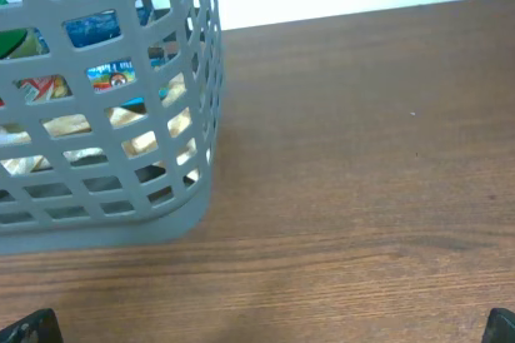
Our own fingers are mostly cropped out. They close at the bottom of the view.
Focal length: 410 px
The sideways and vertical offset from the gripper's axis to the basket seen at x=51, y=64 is 10 cm to the left and 4 cm up.
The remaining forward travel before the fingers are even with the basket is 11 cm.
